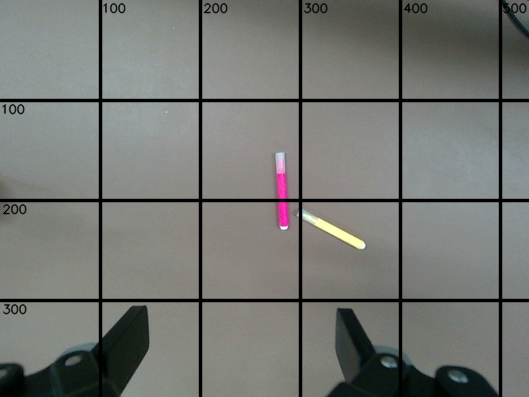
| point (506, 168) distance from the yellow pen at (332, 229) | 32.4 centimeters |
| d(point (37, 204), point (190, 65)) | 36.4 centimeters |
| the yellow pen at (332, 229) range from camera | 55.9 centimeters |
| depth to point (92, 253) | 57.0 centimeters |
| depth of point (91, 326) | 58.5 centimeters |
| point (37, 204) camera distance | 56.0 centimeters |
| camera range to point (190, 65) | 53.1 centimeters |
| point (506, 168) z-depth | 55.2 centimeters |
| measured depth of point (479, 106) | 54.0 centimeters |
